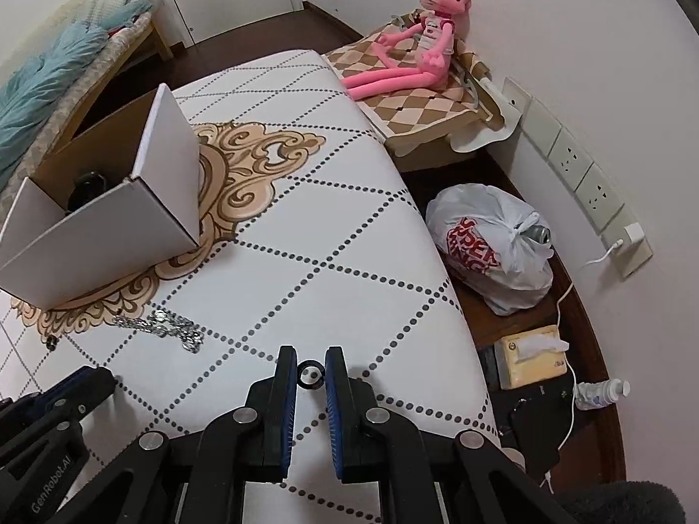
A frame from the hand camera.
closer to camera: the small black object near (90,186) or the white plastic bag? the small black object
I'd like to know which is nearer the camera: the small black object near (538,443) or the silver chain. The nearer one is the silver chain.
